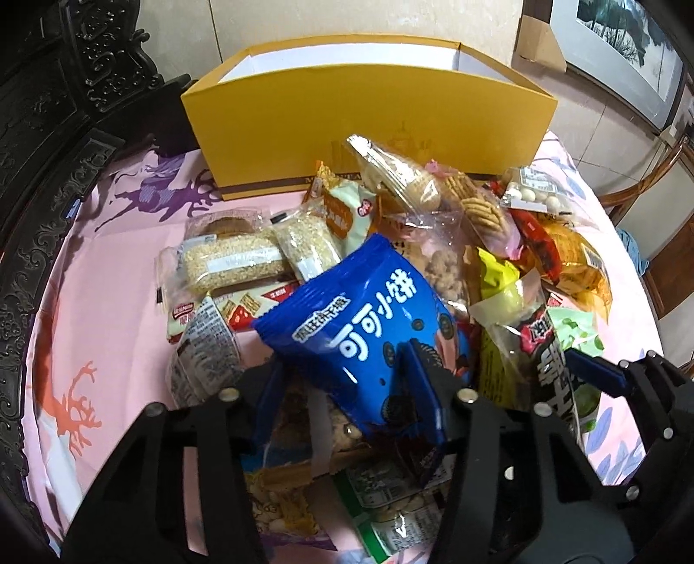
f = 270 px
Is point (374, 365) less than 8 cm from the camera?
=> Nope
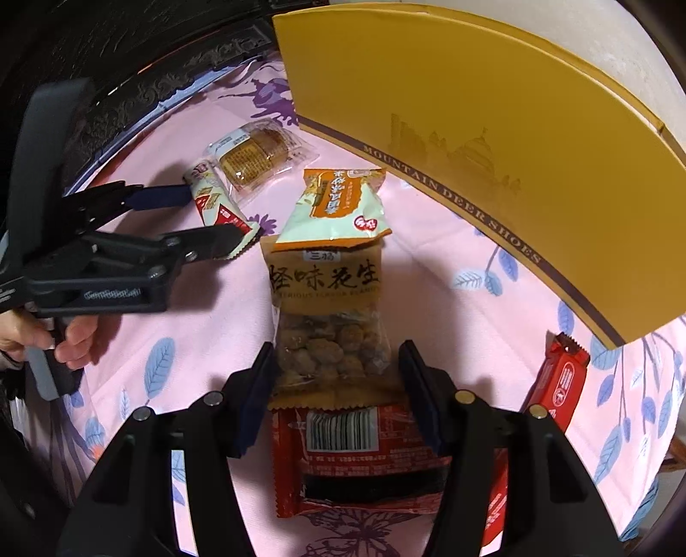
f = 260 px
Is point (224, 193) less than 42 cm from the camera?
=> Yep
